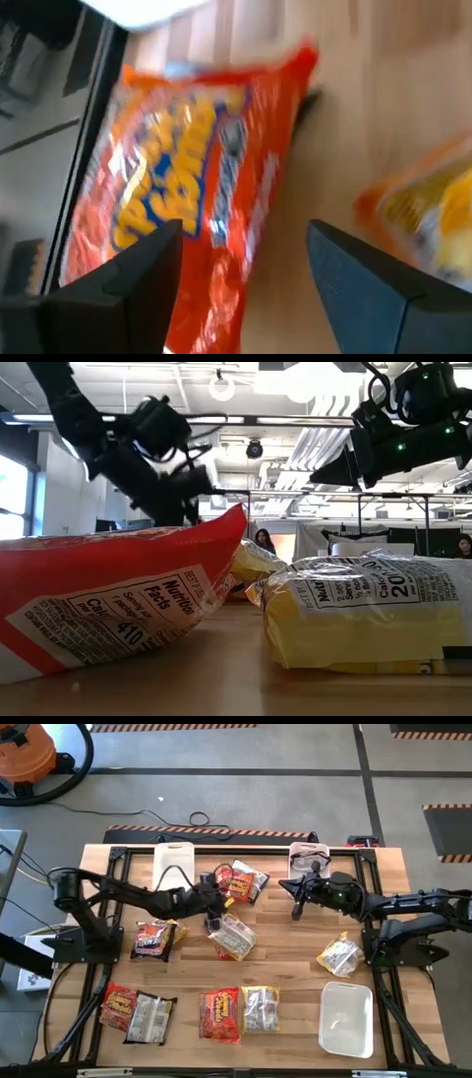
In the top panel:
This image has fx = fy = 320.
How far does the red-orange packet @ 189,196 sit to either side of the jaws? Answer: 2.3 cm to the left
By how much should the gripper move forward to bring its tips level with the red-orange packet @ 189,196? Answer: approx. 2.0 cm
